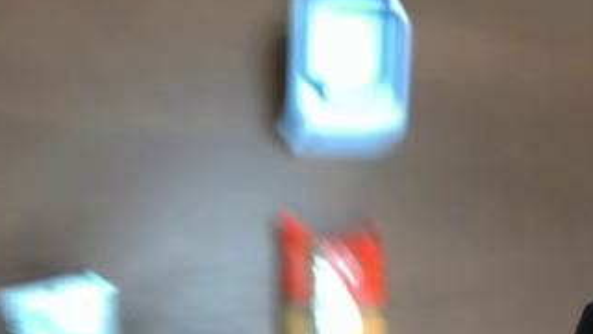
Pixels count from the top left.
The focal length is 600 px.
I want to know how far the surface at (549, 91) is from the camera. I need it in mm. 631 millimetres
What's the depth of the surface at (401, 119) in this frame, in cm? 50.2 centimetres
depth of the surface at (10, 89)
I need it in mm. 470 millimetres
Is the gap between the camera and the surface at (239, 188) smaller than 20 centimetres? no
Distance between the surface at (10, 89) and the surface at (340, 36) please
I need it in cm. 27.1 centimetres
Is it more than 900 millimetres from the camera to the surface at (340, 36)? no
